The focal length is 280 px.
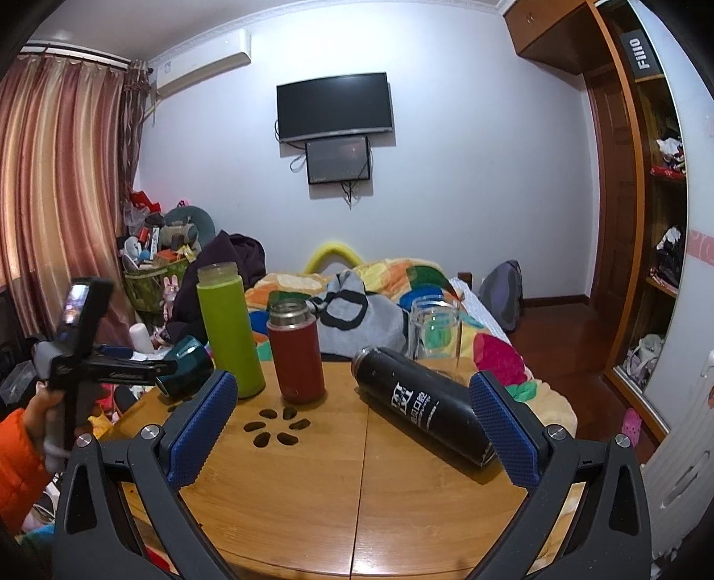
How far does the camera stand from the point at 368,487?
207 mm

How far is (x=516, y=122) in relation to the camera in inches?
55.80

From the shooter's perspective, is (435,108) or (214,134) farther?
(214,134)

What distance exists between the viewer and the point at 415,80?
1397mm

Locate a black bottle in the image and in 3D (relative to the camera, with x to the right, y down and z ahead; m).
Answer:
(424, 411), at (0.071, 0.110, 0.243)

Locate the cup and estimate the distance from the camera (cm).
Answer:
[188, 368], 34.6 cm

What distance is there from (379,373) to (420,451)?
0.101 meters

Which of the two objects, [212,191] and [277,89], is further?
[212,191]

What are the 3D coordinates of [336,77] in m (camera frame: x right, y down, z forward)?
(-0.092, -1.425, 1.384)

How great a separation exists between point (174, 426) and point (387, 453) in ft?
0.763

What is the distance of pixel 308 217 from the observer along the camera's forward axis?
70.98 inches

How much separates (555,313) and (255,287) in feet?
7.135

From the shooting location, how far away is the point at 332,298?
73.3 cm

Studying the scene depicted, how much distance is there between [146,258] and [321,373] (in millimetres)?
1898

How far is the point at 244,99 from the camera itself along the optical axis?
150.7 cm

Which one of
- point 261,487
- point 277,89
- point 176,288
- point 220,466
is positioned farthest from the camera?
point 277,89

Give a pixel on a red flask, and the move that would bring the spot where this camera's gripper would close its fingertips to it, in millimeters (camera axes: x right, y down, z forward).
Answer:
(297,353), offset (-63, 29, 183)

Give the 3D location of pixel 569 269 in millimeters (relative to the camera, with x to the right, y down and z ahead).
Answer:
(1800, -223, 1744)

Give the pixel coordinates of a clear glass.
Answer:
(435, 333)

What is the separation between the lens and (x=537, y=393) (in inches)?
16.66

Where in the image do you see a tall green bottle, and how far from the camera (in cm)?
[230, 330], 32.3 cm

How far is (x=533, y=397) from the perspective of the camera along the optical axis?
0.415 meters
